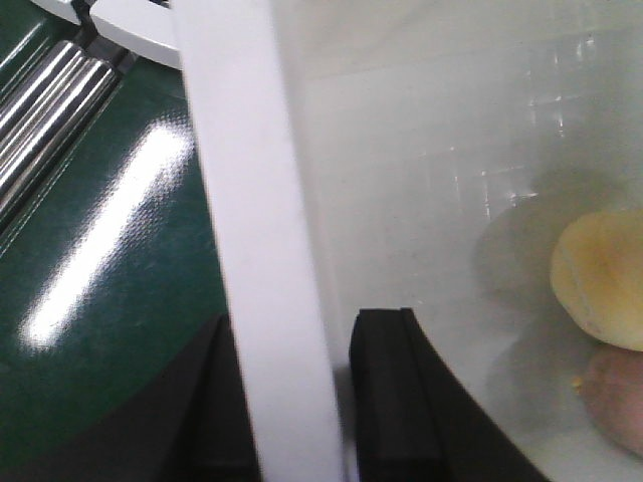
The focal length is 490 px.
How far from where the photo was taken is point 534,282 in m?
0.299

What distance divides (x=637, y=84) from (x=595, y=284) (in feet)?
0.446

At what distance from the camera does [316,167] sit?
302mm

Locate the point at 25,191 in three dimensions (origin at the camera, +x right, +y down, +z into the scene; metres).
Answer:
(-0.246, -0.025, 0.439)

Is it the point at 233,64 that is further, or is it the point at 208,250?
the point at 208,250

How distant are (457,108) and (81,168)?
1.056 feet

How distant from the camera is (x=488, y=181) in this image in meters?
0.303

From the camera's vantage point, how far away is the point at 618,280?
0.784 ft

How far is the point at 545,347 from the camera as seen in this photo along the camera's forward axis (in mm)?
293

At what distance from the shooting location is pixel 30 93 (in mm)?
475

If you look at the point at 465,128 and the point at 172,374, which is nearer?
the point at 172,374

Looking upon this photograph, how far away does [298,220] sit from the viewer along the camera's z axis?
0.087 m

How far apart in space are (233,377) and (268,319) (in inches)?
0.52

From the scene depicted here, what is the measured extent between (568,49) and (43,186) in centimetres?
41.5

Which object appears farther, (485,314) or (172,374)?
(485,314)

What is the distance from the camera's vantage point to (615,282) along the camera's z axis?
0.787 feet

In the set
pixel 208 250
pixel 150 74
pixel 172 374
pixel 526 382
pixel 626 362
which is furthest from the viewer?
pixel 150 74

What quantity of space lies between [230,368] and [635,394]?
0.235 m

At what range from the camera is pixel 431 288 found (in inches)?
11.83

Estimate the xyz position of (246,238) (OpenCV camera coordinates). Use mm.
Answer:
(-11, 3, 86)

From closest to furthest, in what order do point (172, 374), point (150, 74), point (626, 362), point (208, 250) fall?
point (172, 374) → point (626, 362) → point (208, 250) → point (150, 74)

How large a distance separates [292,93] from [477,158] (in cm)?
23.9

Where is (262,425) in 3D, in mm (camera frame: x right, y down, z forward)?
(-7, 31, 76)
